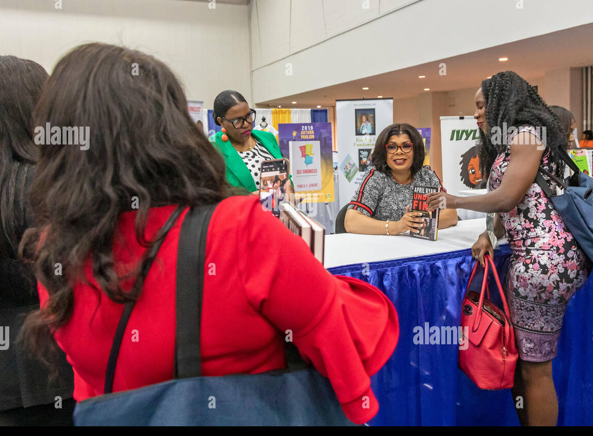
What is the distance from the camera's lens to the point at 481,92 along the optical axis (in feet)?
6.84

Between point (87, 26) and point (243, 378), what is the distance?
50.6ft

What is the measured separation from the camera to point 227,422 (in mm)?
794

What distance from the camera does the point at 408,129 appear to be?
9.49ft

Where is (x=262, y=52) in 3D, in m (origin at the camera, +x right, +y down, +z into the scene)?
(-1.01, -4.92, 15.12)

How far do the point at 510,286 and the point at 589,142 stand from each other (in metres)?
8.69

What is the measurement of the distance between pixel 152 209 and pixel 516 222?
1600 millimetres

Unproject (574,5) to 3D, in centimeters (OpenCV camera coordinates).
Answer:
(334, -254, 617)

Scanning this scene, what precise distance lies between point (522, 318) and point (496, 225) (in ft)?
1.47

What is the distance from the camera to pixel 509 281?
79.8 inches

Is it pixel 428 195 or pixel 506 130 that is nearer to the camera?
pixel 506 130

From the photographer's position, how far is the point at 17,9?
13203mm

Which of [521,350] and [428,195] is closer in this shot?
[521,350]

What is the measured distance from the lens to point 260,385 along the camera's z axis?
0.82m

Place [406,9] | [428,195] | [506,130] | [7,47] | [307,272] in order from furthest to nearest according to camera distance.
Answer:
[7,47] > [406,9] > [428,195] > [506,130] > [307,272]

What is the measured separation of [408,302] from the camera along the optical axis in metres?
2.12

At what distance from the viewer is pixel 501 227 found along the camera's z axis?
7.30 ft

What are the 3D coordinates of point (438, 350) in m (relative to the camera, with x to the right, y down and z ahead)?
(0.58, 0.54, 2.07)

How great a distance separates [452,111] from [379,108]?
10.1 m

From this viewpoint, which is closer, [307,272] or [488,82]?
[307,272]

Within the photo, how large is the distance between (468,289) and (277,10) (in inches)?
514

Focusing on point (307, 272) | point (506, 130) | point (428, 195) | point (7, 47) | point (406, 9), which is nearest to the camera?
point (307, 272)

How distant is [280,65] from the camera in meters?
14.1
